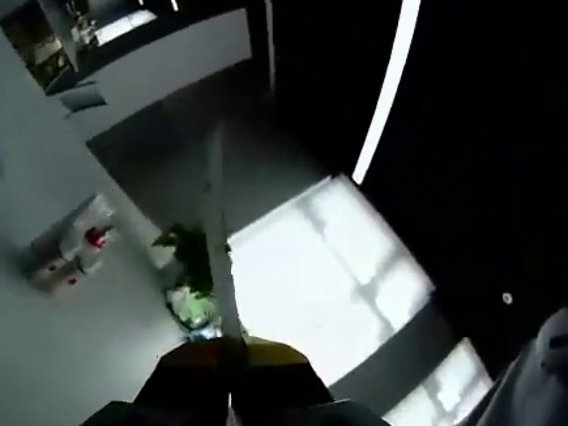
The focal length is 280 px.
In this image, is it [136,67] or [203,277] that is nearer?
[203,277]

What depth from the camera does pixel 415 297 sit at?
8.602 ft

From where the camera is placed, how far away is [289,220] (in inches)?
115.99

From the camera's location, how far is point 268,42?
2.70 meters

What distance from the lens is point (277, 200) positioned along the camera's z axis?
2.95 meters

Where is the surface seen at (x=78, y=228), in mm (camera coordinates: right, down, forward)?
(-291, 23, 318)

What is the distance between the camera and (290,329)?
2435 millimetres

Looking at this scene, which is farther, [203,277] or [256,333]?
[256,333]

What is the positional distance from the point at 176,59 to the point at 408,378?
4.05 m

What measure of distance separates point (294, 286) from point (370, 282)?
78.6 centimetres

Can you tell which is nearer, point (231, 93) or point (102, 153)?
point (102, 153)

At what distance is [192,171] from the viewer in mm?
2967

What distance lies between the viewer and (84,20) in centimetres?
312.4

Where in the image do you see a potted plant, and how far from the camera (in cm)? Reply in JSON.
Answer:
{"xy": [192, 275], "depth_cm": 111.0}

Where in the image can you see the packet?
[222,239]

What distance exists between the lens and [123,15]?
4.10 metres

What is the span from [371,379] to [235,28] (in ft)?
12.77

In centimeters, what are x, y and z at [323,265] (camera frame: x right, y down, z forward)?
(40.2, 52.6, 274.3)

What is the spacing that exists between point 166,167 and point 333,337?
8.391 ft
